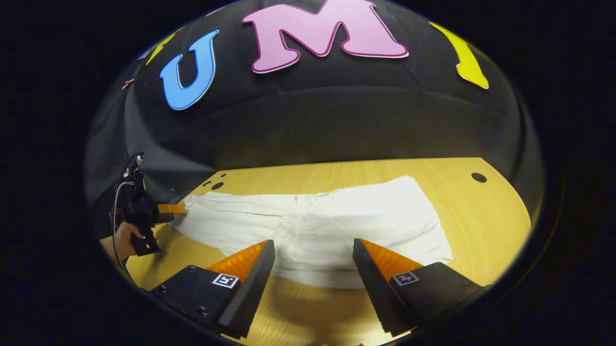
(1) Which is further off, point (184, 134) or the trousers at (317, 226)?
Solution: point (184, 134)
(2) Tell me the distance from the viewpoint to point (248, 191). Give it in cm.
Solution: 45.1 cm
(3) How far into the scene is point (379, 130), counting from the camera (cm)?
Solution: 35.7 cm
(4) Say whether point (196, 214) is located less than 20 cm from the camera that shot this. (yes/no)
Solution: no
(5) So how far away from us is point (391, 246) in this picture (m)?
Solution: 0.182 m
